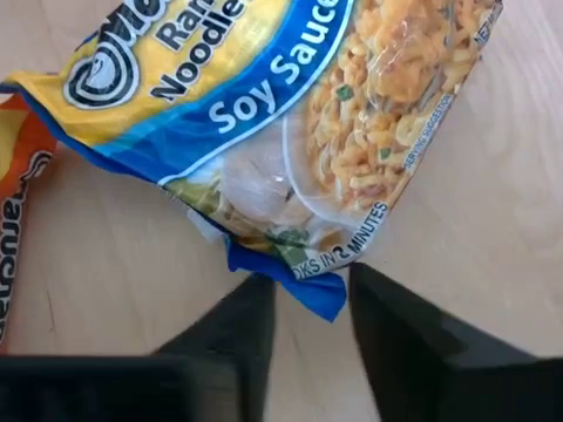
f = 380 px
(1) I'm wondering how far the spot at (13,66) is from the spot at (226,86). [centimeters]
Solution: 10.4 centimetres
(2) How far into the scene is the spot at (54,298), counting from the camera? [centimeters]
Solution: 12.3 centimetres
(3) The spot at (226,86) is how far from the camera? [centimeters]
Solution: 8.3 centimetres
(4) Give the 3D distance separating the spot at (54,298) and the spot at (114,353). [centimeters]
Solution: 2.7 centimetres
